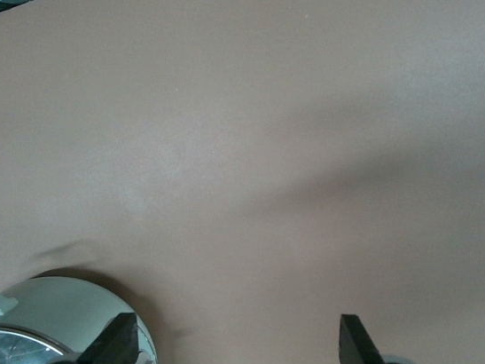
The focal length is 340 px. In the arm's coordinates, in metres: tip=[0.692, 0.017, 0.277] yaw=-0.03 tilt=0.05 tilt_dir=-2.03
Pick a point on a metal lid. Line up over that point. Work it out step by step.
Metal lid: at (54, 341)
Going straight down, the gripper lands at: (256, 221)
Offset right in the picture: about -0.196 m
Offset up in the picture: about -0.090 m
Picture right, in the arm's axes = (cos(yaw), sin(yaw)) = (cos(-0.03), sin(-0.03)) = (1.000, -0.030)
Picture up, in the arm's axes = (-sin(yaw), cos(yaw)) = (0.030, 1.000)
Move = offset right * picture right + offset up * picture up = -0.196 * (1.000, -0.030) + (-0.090) * (0.030, 1.000) = (-0.199, -0.084) m
Target = tip + move = (0.692, 0.017) + (-0.199, -0.084) = (0.493, -0.067) m
Distance to move = sqrt((-0.199)^2 + (-0.084)^2) = 0.216 m
Lined up to begin with (within 0.02 m)? 0.216 >= 0.02, so no
